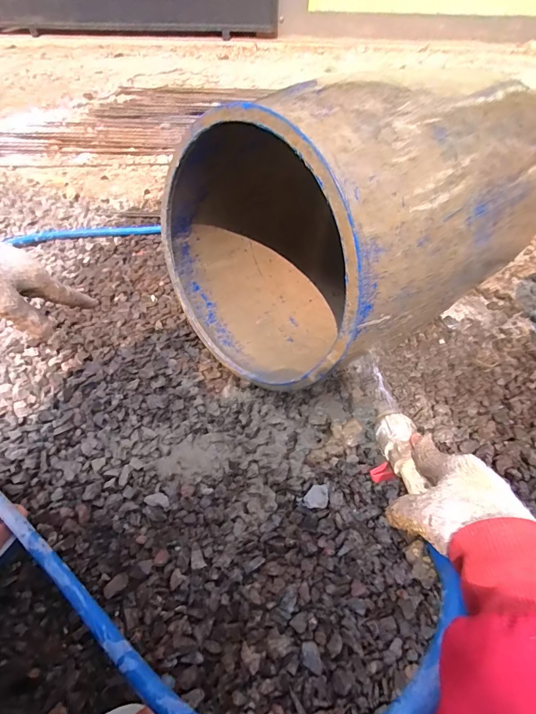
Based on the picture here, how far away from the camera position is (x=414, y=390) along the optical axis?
0.795 meters

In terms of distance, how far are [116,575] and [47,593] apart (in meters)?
0.094

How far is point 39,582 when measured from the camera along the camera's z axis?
1.743 ft

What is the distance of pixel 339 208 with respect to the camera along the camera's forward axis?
0.444 m

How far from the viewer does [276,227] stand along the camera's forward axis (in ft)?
3.245

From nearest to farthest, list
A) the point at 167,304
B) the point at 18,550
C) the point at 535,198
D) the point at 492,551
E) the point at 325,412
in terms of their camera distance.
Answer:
the point at 492,551 → the point at 18,550 → the point at 325,412 → the point at 535,198 → the point at 167,304

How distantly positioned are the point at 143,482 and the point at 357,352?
437 millimetres

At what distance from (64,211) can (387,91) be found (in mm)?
1262

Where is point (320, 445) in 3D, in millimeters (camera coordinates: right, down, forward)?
(95, 162, 685)

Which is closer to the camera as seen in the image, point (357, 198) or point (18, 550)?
point (357, 198)

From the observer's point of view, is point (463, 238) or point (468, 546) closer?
point (468, 546)

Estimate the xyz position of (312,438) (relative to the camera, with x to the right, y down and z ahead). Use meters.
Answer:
(0.081, 0.153, 0.698)

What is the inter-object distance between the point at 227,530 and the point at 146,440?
241 millimetres

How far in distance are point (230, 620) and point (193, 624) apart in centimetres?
5.2

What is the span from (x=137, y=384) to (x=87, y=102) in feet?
7.676

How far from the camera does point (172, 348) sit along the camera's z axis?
0.886m

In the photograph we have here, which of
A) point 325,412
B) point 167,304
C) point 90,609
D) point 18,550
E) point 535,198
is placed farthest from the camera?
point 167,304

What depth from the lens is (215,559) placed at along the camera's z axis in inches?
22.72

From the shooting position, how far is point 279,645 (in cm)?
47.2

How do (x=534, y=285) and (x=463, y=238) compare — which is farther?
(x=534, y=285)

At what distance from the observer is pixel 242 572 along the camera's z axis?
21.61 inches

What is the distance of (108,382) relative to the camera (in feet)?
2.703

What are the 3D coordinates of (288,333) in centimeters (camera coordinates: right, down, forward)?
(4.8, -5.3, 90.4)
